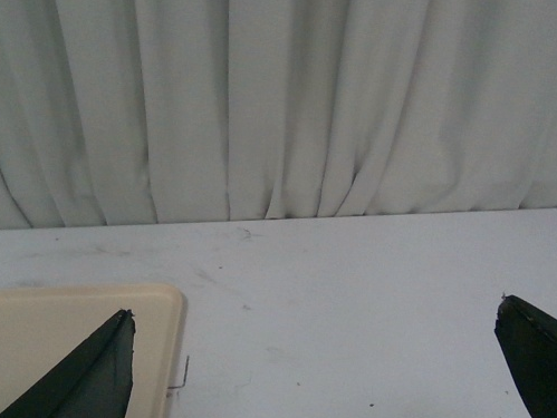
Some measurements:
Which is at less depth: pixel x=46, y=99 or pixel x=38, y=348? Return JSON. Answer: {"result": "pixel x=38, y=348"}
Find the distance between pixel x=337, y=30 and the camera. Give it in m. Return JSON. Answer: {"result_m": 0.498}
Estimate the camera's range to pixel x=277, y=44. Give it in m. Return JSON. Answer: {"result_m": 0.482}
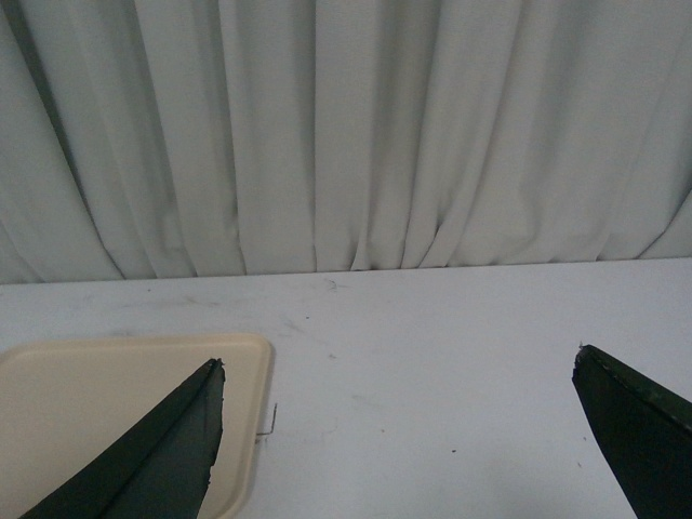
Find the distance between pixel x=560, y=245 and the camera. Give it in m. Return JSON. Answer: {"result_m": 0.630}
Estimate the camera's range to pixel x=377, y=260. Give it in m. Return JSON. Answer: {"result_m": 0.632}
